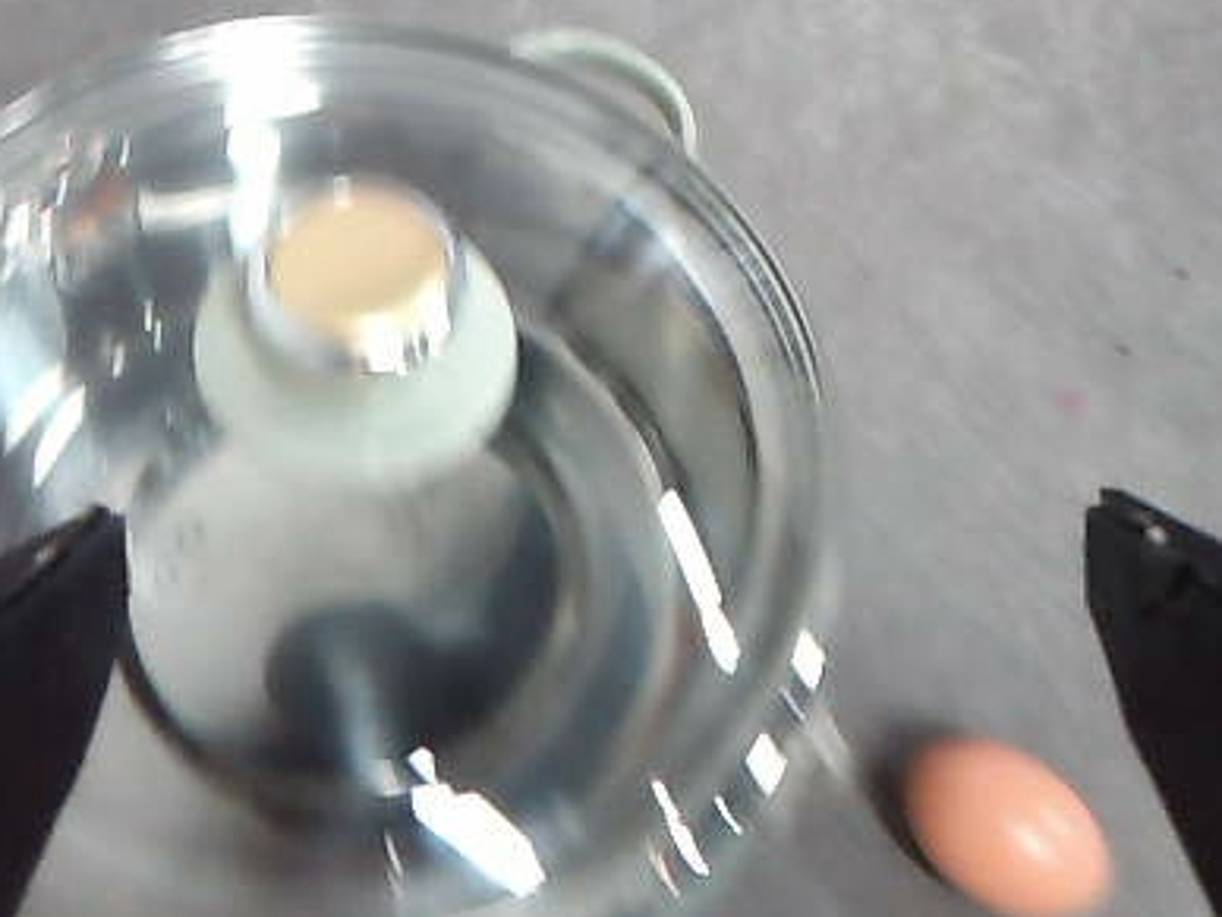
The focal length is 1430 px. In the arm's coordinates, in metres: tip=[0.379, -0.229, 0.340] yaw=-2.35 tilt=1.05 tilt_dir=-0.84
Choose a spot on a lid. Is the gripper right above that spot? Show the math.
Lid: pixel (429, 373)
Where the gripper would land: below the image
Gap right in the image ≈ -0.024 m
Gap up in the image ≈ 0.114 m
Image right, in the arm's axes = (cos(yaw), sin(yaw)) = (cos(-2.35), sin(-2.35)) = (-0.703, -0.711)
Image up, in the arm's axes = (-sin(yaw), cos(yaw)) = (0.711, -0.703)
Move = gap right × image right + gap up × image up = -0.024 × (-0.703, -0.711) + 0.114 × (0.711, -0.703) = (0.098, -0.063) m
Goal = tip + move = (0.379, -0.229) + (0.098, -0.063) = (0.477, -0.292) m
Length of the move = √(0.098² + (-0.063)²) = 0.117 m
Lined up (within 0.02 m)? 0.117 ≥ 0.02, so no
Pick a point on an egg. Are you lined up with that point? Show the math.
Egg: pixel (996, 820)
Where the gripper would land: below the image
Gap right in the image ≈ 0.143 m
Gap up in the image ≈ 0.072 m
Image right, in the arm's axes = (cos(yaw), sin(yaw)) = (cos(-2.35), sin(-2.35)) = (-0.703, -0.711)
Image up, in the arm's axes = (-sin(yaw), cos(yaw)) = (0.711, -0.703)
Move = gap right × image right + gap up × image up = 0.143 × (-0.703, -0.711) + 0.072 × (0.711, -0.703) = (-0.049, -0.152) m
Goal = tip + move = (0.379, -0.229) + (-0.049, -0.152) = (0.330, -0.381) m
Length of the move = √((-0.049)² + (-0.152)²) = 0.160 m
Lined up (within 0.02 m)? 0.160 ≥ 0.02, so no
